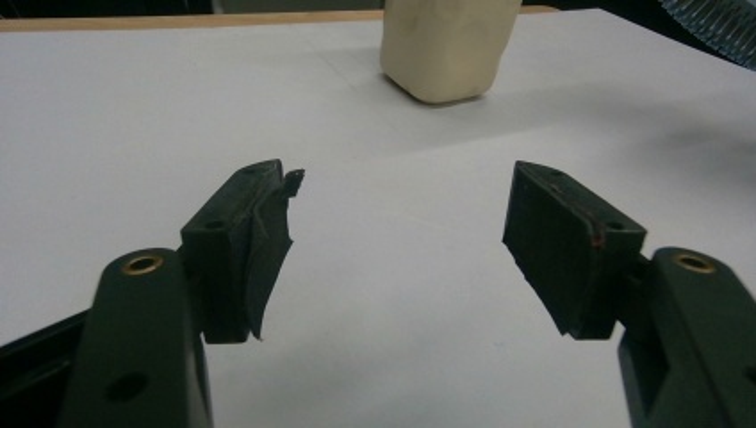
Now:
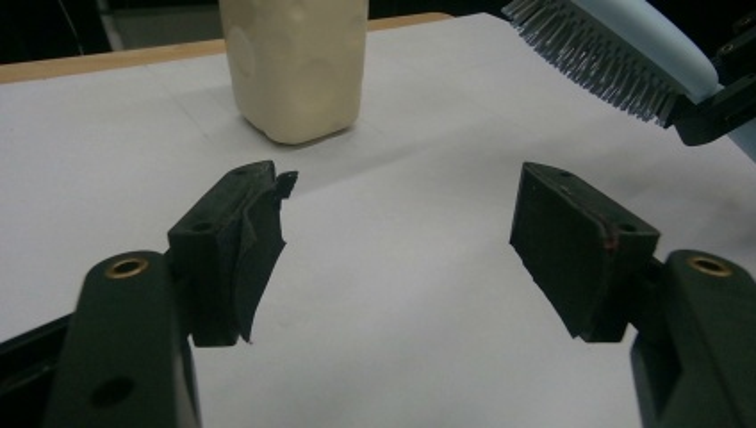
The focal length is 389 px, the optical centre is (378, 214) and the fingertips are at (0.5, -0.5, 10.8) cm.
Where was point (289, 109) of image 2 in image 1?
[440, 68]
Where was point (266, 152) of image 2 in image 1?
[408, 108]
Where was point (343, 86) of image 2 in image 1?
[490, 52]
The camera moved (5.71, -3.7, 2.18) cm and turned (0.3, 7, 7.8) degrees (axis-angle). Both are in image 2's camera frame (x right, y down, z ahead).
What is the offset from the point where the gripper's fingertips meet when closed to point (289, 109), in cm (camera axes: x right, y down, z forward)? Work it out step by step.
Same point in image 1: (440, 68)
Lens distortion: small
With the camera's turn undone = (440, 68) rotated by (-0.3, -7, -7.8) degrees = (372, 68)
Disparity in x = 372 - 289 = 83 px
Pixels from centre = 372 - 378 = -6 px
Depth = (focal length * move right - pixels from centre * move ahead) / disparity = (389 * 5.71 - (-6) * 2.18) / 83 = (2221.19 - (-13.08)) / 83 = 2234.27 / 83 = 26.9 cm
Right of the camera = (x - centre x) * depth / focal length = (289 - 378) * 26.9 / 389 = -6.2 cm
Down from the camera = (y - centre y) * depth / focal length = (109 - 214) * 26.9 / 389 = -7.3 cm
Offset = (right, down, depth) - fingertips = (-6.2, -7.3, 26.9) - (0.5, -0.5, 10.8) = (-6.7, -6.8, 16.1) cm
Between the fingers? no
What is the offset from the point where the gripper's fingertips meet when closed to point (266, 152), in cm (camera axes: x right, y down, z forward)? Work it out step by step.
Same point in image 1: (408, 108)
Lens distortion: small
With the camera's turn undone = (408, 108) rotated by (-0.3, -7, -7.8) degrees = (346, 110)
Disparity in x = 346 - 266 = 80 px
Pixels from centre = 346 - 378 = -32 px
Depth = (focal length * move right - pixels from centre * move ahead) / disparity = (389 * 5.71 - (-32) * 2.18) / 80 = (2221.19 - (-69.76)) / 80 = 2290.95 / 80 = 28.6 cm
Right of the camera = (x - centre x) * depth / focal length = (266 - 378) * 28.6 / 389 = -8.2 cm
Down from the camera = (y - centre y) * depth / focal length = (152 - 214) * 28.6 / 389 = -4.6 cm
Offset = (right, down, depth) - fingertips = (-8.2, -4.6, 28.6) - (0.5, -0.5, 10.8) = (-8.7, -4.1, 17.8) cm
Between the fingers? no
